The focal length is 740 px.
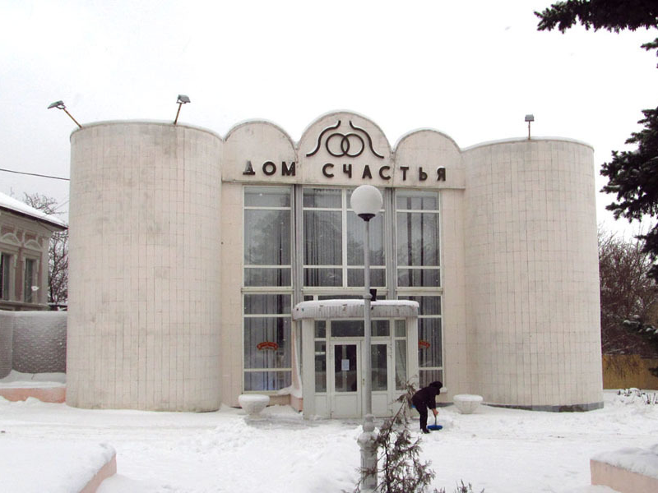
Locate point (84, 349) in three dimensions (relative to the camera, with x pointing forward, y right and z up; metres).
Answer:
(19.96, -6.52, -2.75)

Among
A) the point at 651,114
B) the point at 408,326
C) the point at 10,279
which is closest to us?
the point at 651,114

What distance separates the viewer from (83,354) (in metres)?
20.0

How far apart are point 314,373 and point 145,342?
456 cm

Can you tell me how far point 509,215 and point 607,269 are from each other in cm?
1697

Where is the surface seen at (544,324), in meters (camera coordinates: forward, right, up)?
(21.49, 6.26, -2.28)

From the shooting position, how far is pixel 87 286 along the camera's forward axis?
66.2ft

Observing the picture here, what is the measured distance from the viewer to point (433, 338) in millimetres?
22728

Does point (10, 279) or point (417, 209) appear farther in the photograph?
point (10, 279)

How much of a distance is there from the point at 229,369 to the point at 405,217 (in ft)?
23.1

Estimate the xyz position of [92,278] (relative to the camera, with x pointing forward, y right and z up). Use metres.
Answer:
(20.16, -6.36, -0.85)

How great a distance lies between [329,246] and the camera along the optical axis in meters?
22.4

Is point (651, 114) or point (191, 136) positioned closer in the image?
point (651, 114)

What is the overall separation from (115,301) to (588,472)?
42.5ft

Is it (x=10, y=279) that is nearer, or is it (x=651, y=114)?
(x=651, y=114)

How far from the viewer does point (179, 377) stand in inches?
782

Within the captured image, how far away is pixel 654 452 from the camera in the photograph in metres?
9.69

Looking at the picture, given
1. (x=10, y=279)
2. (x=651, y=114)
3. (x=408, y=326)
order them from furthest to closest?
(x=10, y=279) > (x=408, y=326) > (x=651, y=114)

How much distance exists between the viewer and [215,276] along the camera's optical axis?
69.6ft

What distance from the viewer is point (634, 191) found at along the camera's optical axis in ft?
27.9

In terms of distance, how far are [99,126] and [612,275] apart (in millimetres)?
26092

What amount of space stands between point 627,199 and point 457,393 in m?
14.5

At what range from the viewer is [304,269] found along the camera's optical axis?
22126 millimetres
